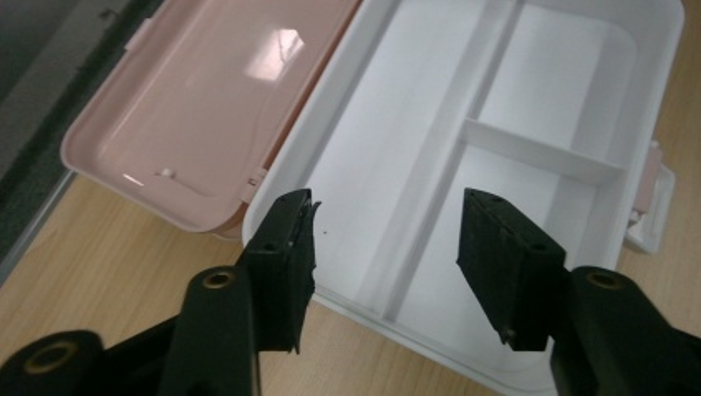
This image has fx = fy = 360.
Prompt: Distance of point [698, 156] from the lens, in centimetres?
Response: 27.9

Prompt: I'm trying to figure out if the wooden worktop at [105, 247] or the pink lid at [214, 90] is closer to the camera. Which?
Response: pink lid

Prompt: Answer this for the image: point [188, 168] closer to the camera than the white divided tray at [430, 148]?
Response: no

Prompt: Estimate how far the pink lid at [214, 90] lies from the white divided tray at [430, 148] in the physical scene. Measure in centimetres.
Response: 15.8

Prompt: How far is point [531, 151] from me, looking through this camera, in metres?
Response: 0.181

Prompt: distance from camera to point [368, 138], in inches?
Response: 8.1

